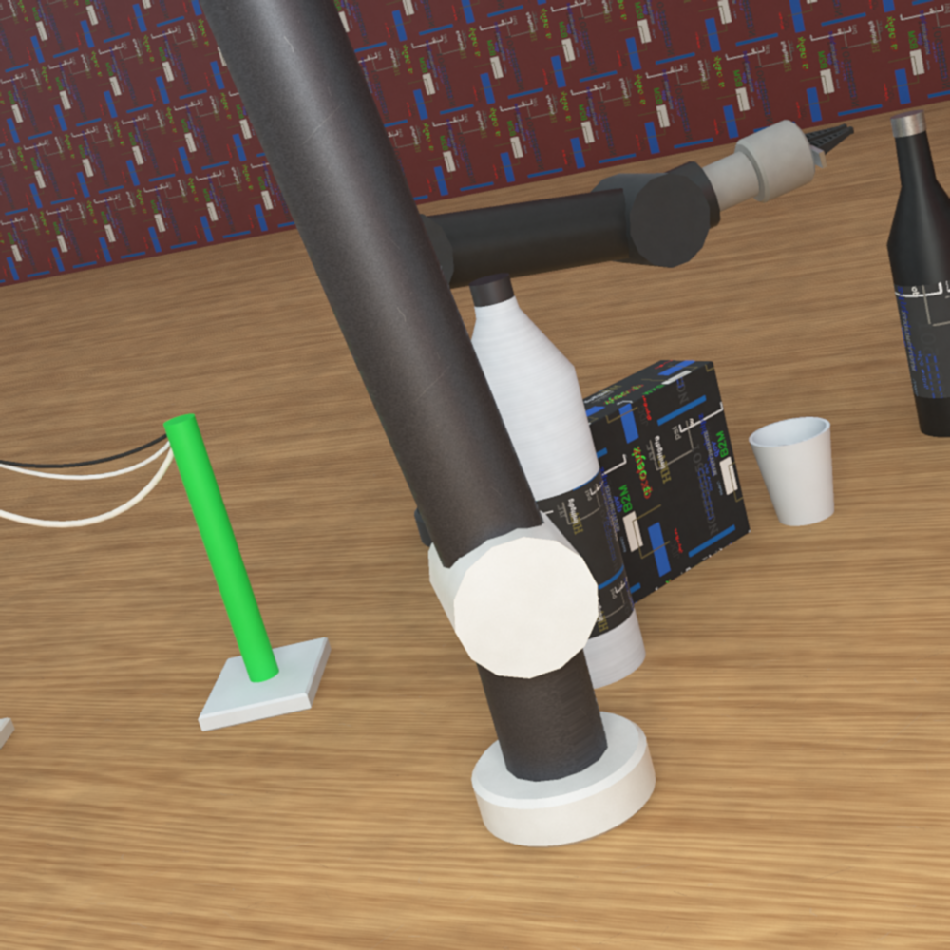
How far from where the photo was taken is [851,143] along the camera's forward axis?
3.241m

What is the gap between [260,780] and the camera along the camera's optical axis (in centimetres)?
113.4

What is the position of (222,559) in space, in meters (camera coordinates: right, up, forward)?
(-0.206, -0.069, 1.238)

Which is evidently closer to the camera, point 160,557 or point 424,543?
point 424,543

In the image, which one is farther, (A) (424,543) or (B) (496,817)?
(A) (424,543)

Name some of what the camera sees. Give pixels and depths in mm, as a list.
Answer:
- cup [796, 468]: 1301 mm

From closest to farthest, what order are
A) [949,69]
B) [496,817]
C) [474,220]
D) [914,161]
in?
[496,817] → [914,161] → [474,220] → [949,69]

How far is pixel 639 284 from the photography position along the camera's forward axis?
8.043 feet

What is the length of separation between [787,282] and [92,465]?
3.468 ft

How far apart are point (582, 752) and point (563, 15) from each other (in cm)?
316.0

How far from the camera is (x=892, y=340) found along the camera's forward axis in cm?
178.3

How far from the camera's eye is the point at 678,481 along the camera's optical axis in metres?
1.280

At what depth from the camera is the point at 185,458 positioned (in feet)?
3.977

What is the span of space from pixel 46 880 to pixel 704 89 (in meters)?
3.044

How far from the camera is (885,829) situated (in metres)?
0.868

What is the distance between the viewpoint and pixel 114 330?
348.6 centimetres

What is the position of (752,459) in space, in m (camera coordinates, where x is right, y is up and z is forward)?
(0.279, 0.016, 1.520)

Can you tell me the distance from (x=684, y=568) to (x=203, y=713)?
42.1 cm
